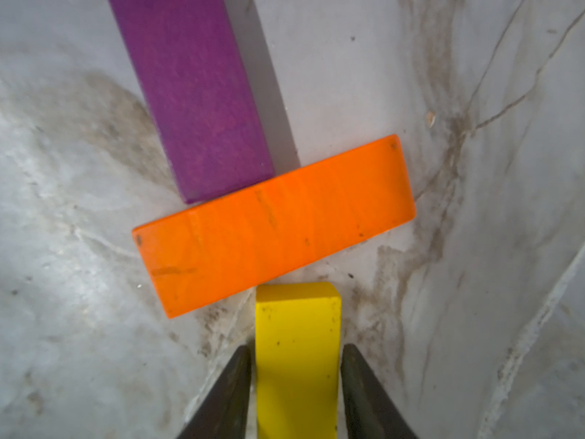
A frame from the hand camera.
1. My fingers vs the purple block at 176,34: how far apart, left to right in millimetres? No need to be exact.
34 left
2. how far is the matte yellow block at 298,311 away from the gripper tips
In millimetres, please. No need to be exact. Just the number.
26
3. how far to the orange block at 220,247 from the fingertips
In millimetres, please. No need to be exact. Just the number.
52
4. What is the distance between the camera and the purple block at 176,34 in millimetres? No need to be exact. Just the number.
67
